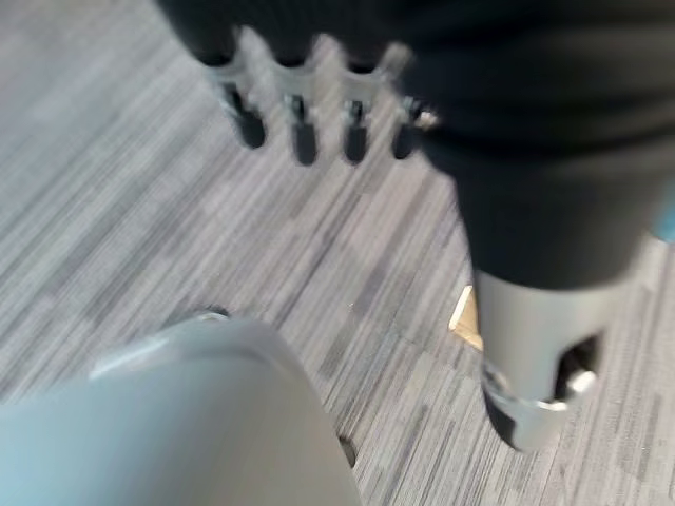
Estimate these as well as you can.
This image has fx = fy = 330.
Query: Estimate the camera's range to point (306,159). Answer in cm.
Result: It's 21.0 cm away.
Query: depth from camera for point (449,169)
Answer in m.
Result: Looks like 0.101 m.
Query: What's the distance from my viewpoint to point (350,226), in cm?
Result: Point (350,226) sits about 56.5 cm away.
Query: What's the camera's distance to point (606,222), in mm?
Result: The depth is 89 mm.
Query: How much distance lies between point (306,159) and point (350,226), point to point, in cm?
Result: That's roughly 35.6 cm.
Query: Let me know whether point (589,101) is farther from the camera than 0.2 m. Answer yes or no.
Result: No
